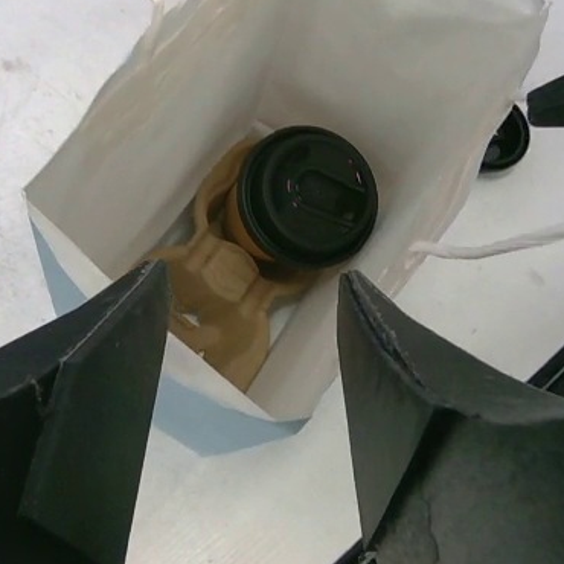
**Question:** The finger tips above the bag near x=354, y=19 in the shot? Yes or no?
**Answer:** no

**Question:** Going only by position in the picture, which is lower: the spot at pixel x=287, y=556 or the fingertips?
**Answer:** the spot at pixel x=287, y=556

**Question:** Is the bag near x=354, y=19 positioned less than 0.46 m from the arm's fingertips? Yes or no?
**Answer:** yes

